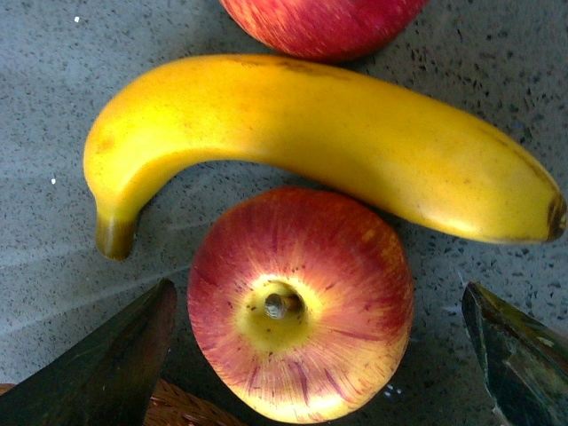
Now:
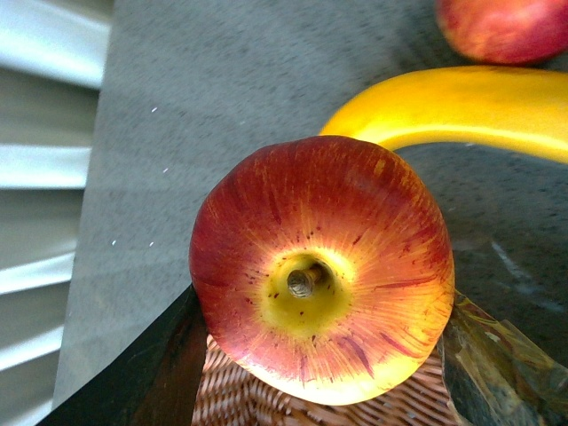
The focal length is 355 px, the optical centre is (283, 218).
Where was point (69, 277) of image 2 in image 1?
out of view
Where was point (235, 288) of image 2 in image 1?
moved
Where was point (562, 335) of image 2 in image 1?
[381, 408]
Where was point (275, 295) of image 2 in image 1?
moved
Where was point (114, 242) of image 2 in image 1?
out of view
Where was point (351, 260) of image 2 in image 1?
moved
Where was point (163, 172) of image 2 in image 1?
out of view
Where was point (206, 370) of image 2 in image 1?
on the gripper
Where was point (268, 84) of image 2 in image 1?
[60, 57]
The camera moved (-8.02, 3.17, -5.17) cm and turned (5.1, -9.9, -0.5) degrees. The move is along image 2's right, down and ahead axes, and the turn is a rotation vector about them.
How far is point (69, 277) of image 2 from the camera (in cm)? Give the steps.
Match in image 1: out of view, so can't triangulate
Estimated depth ≈ 49.0 cm
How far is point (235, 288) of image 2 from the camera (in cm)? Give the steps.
Match in image 1: it moved, so can't triangulate
Estimated depth ≈ 8.3 cm
